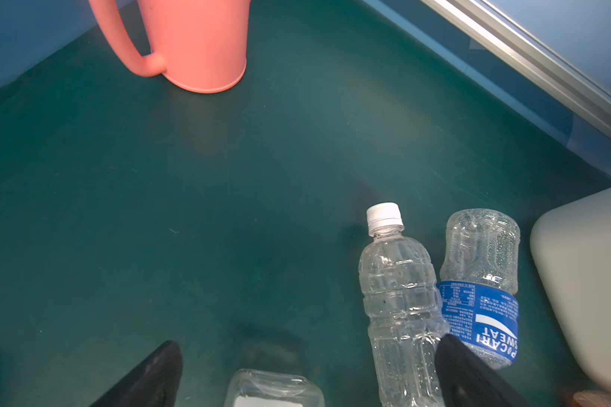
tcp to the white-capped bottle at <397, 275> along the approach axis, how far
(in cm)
8.6 centimetres
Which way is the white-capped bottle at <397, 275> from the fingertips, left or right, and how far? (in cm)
right 7.1 centimetres
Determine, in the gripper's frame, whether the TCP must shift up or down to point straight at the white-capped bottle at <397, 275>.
down
